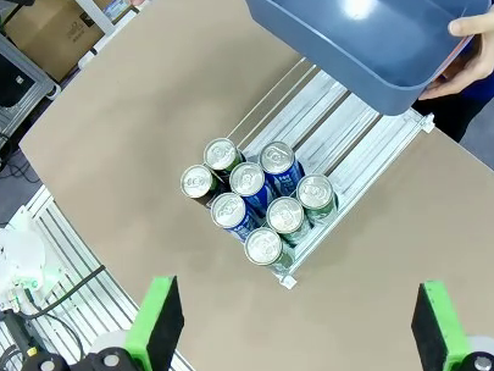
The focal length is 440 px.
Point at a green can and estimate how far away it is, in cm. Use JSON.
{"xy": [317, 195], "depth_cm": 60.5}
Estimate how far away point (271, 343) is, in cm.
68.4
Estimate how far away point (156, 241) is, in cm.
77.0
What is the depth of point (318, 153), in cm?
76.7
